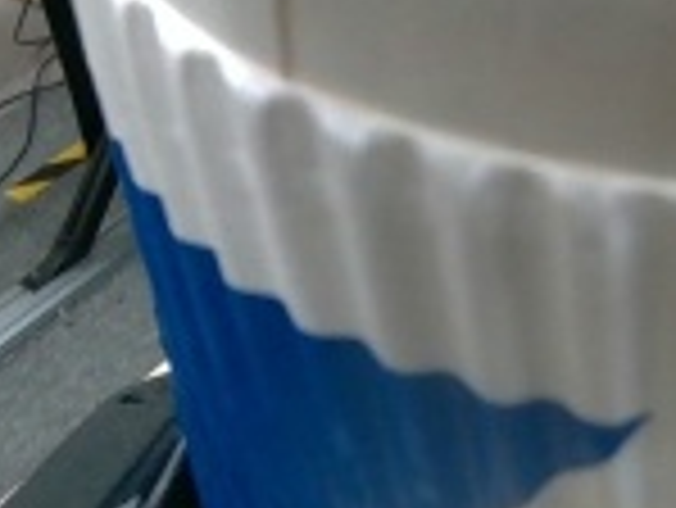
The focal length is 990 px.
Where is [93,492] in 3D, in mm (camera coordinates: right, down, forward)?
(-19, 18, 77)

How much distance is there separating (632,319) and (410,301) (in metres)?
0.010

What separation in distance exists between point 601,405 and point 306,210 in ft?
0.056

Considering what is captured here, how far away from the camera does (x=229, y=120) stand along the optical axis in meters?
0.047

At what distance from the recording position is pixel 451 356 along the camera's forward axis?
4.7cm

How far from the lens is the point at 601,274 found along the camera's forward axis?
43 millimetres

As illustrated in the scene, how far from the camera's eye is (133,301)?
1588 millimetres

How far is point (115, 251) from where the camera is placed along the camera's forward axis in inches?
66.48

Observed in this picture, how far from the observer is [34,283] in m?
1.602

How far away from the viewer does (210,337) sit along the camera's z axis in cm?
5.8

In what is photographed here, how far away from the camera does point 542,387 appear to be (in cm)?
4.7

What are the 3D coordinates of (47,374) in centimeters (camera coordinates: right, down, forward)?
(-41.4, 17.8, 147.9)

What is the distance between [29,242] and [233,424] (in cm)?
172.0

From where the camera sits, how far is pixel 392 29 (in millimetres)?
41

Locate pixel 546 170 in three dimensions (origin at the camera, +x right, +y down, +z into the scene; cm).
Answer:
(0.9, -0.4, 4.1)
